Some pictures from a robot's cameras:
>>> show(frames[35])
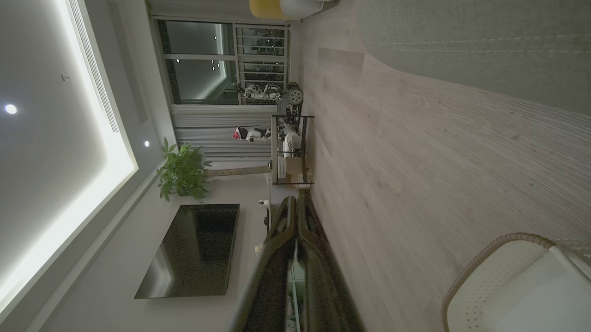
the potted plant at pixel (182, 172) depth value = 10 feet
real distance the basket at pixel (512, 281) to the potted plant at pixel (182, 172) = 11 feet
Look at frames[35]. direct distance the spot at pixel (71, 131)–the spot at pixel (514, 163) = 12 feet
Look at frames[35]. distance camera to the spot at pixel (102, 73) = 9 feet
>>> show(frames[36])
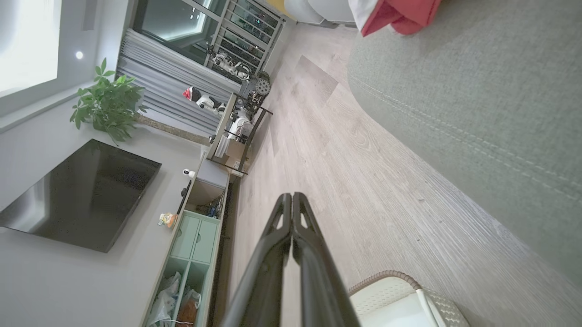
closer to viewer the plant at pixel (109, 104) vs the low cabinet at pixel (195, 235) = the low cabinet
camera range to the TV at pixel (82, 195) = 6 feet
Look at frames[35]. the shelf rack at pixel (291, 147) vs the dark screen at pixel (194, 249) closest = the dark screen
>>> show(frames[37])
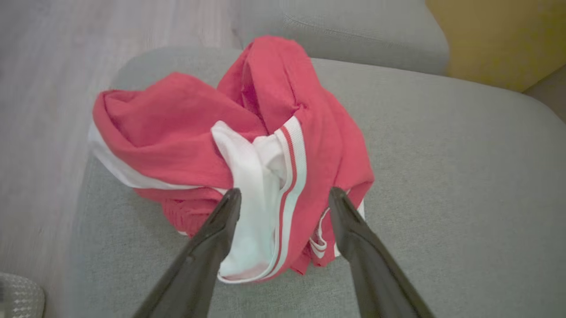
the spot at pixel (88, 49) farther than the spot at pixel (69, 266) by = 2 feet
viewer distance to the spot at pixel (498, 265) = 1 foot
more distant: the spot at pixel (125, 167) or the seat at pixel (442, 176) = the seat at pixel (442, 176)
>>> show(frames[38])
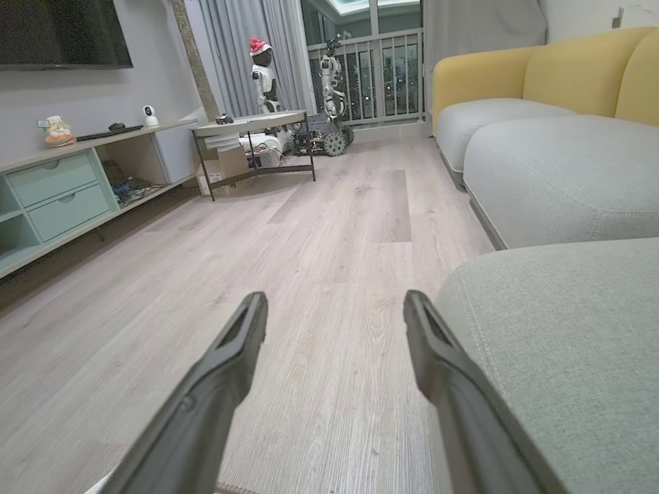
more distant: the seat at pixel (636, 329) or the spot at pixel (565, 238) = the spot at pixel (565, 238)
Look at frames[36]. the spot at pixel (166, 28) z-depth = 11 feet
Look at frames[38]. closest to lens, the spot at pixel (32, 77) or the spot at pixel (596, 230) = the spot at pixel (596, 230)
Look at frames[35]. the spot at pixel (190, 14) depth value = 10 feet
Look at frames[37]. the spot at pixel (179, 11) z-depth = 3 feet
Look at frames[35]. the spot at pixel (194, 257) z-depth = 7 feet
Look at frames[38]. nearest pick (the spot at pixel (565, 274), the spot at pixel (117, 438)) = the spot at pixel (565, 274)
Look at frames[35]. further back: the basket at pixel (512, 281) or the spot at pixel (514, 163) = the spot at pixel (514, 163)
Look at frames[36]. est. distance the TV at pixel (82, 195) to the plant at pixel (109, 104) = 4 feet
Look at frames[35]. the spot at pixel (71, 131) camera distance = 8 feet
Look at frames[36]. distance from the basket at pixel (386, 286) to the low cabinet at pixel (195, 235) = 6 feet
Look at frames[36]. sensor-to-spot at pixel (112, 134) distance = 9 feet
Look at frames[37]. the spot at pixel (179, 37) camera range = 3 feet
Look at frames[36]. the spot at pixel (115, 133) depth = 9 feet
